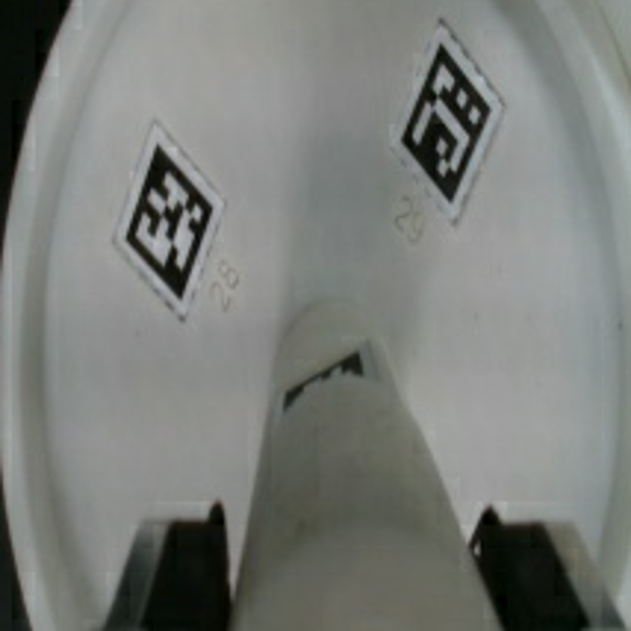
the spot at pixel 446,458 → the disc near 166,396 length (m):
0.094
the spot at pixel 216,125 → the spot at pixel 411,258 length (m):
0.066
the spot at pixel 137,296 → the spot at pixel 623,576 length (m):
0.163
the spot at pixel 119,487 → the spot at pixel 576,151 length (m):
0.159
the disc near 166,396 depth (from camera) (m):
0.153
estimated depth of the spot at pixel 576,151 (m):
0.144
